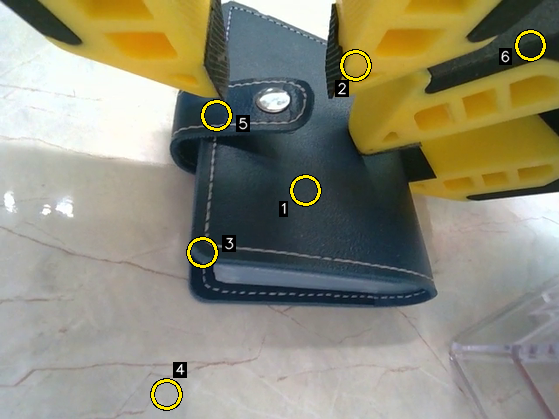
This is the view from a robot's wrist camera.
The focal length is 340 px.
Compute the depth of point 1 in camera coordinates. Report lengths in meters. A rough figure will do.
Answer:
0.10
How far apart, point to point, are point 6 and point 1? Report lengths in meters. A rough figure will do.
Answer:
0.06
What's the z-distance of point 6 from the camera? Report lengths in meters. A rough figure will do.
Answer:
0.07
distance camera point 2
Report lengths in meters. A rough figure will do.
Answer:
0.07
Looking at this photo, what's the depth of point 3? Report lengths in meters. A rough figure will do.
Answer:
0.08
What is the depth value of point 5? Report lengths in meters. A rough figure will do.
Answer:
0.10
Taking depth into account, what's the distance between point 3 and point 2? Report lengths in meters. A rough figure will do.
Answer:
0.05
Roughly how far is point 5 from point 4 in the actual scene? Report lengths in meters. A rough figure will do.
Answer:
0.07
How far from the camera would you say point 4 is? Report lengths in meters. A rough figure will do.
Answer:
0.08
